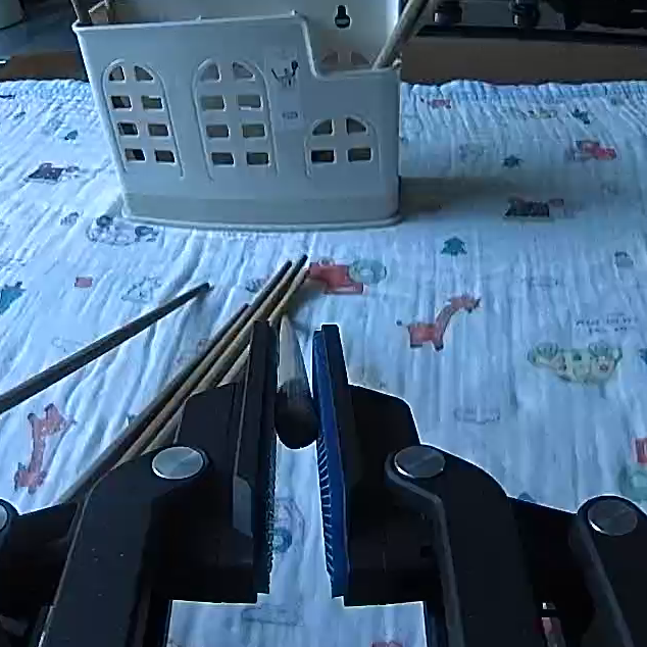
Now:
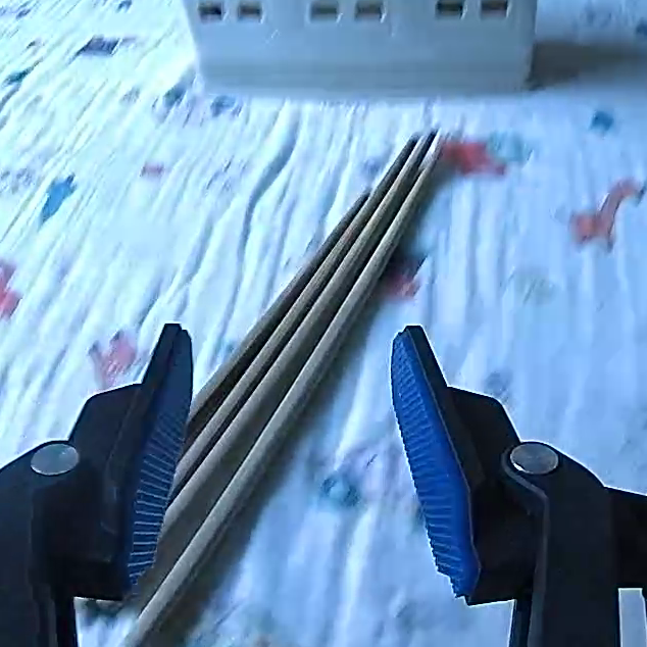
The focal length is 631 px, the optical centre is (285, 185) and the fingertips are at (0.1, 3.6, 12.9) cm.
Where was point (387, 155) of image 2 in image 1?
[267, 276]
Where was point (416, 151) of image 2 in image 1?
[290, 272]
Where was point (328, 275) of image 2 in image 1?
[208, 366]
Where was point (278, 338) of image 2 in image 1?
[165, 413]
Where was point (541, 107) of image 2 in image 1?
[402, 235]
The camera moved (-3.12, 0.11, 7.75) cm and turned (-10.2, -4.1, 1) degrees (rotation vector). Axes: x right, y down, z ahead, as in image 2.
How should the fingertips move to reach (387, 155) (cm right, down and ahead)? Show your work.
Same point in image 1: (267, 276)
Lens distortion: small
Corrected for the turn = (267, 276) rotated by (10.2, 4.1, -1) degrees = (313, 163)
Shift in x = 313 - 387 = -74 px
Pixels from centre = 313 - 285 = 28 px
Depth = (focal length * move right - pixels from centre * move ahead) / shift = (631 * (-3.12) - 28 * 7.75) / (-74) = (-1968.72 - 217) / (-74) = -2185.72 / (-74) = 29.5 cm
Right of the camera = (x - centre x) * depth / focal length = (387 - 285) * 29.5 / 631 = 4.8 cm
Down from the camera = (y - centre y) * depth / focal length = (155 - 185) * 29.5 / 631 = -1.4 cm
From the fingertips = (right, down, depth) - fingertips = (4.8, -1.4, 29.5) - (0.1, 3.6, 12.9) = (4.7, -5.0, 16.6) cm
Would the fingertips close on that exact spot? no
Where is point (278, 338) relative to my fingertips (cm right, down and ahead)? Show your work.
Same point in image 1: (165, 413)
Lens distortion: too large to triangulate
Depth: about 22.2 cm
Right of the camera = (x - centre x) * depth / focal length = (278 - 285) * 22.2 / 631 = -0.2 cm
Down from the camera = (y - centre y) * depth / focal length = (338 - 185) * 22.2 / 631 = 5.4 cm
From the fingertips = (right, down, depth) - fingertips = (-0.2, 5.4, 22.2) - (0.1, 3.6, 12.9) = (-0.3, 1.8, 9.3) cm
Would the fingertips close on that exact spot? no
